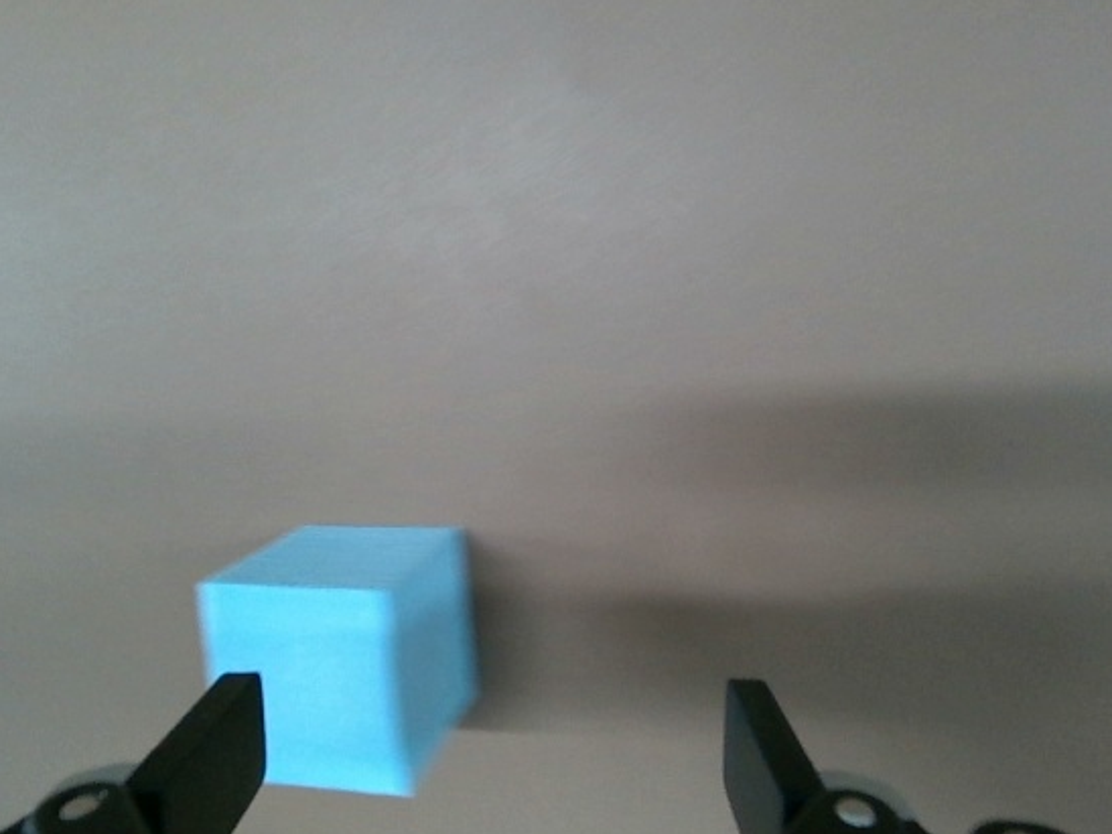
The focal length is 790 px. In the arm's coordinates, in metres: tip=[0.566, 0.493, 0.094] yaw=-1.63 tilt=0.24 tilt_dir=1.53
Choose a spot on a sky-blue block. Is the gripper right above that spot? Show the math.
Sky-blue block: at (352, 617)
Where the gripper would land: (584, 560)
Error right in the picture ≈ -0.050 m
Error up in the picture ≈ 0.000 m
Picture right, in the arm's axes = (cos(yaw), sin(yaw)) = (cos(-1.63), sin(-1.63)) = (-0.059, -0.998)
Picture up, in the arm's axes = (-sin(yaw), cos(yaw)) = (0.998, -0.059)
Move = error right · picture right + error up · picture up = -0.050 · (-0.059, -0.998) + 0.000 · (0.998, -0.059) = (0.003, 0.050) m
New position = tip + move = (0.566, 0.493) + (0.003, 0.050) = (0.569, 0.543) m
Distance to move = √(0.003² + 0.050²) = 0.050 m
Lined up (within 0.02 m)? 0.050 ≥ 0.02, so no
